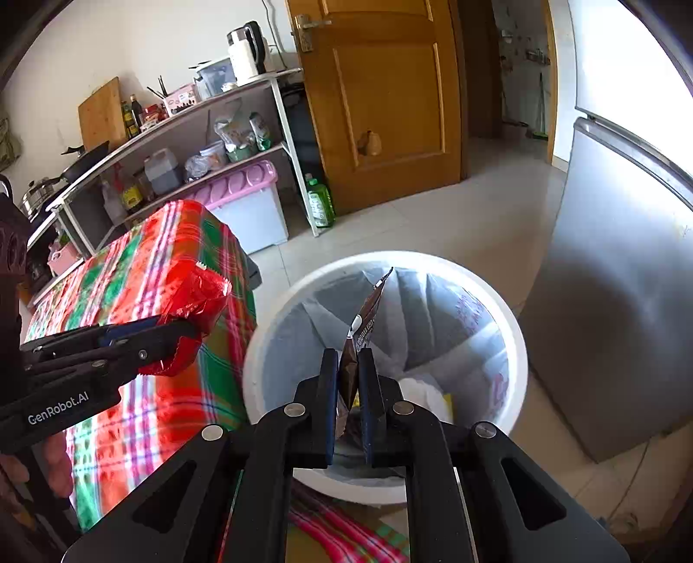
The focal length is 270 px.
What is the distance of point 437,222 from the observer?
1.128 metres

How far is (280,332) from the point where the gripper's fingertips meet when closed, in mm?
145

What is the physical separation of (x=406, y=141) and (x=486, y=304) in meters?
1.152

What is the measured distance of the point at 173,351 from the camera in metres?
0.123

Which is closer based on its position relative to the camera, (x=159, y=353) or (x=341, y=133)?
(x=159, y=353)

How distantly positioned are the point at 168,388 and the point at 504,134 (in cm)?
308.5

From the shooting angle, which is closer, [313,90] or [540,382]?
[540,382]

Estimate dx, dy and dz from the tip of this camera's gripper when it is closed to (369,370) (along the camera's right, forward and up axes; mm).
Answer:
(8, -30, 6)

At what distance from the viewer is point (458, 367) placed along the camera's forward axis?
0.276 metres

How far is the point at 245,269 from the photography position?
491 mm

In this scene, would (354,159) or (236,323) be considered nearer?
(236,323)

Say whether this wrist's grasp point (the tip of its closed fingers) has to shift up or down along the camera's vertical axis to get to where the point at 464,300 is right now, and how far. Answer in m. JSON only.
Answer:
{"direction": "up", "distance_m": 0.027}

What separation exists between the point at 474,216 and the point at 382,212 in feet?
1.470

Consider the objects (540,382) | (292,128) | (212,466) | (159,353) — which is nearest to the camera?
(212,466)

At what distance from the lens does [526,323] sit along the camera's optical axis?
558 mm

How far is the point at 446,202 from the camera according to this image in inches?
48.40

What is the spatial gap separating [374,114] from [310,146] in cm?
33.7

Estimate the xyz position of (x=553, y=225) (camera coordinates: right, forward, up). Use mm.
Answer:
(1055, 1013, 334)

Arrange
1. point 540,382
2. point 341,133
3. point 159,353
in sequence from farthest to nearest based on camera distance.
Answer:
point 341,133 > point 540,382 > point 159,353

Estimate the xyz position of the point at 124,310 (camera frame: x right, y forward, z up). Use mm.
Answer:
(-256, 232, -22)

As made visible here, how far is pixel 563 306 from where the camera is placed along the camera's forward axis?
1.371ft

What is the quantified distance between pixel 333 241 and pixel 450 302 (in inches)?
35.67

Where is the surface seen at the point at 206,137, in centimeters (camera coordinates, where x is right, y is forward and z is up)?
(-70.0, 105.4, 78.3)

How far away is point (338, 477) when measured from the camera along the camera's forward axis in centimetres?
15.8

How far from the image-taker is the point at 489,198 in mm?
1227

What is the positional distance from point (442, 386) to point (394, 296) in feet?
0.424

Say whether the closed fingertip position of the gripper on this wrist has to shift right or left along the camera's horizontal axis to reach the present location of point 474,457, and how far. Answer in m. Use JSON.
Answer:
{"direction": "right", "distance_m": 0.036}
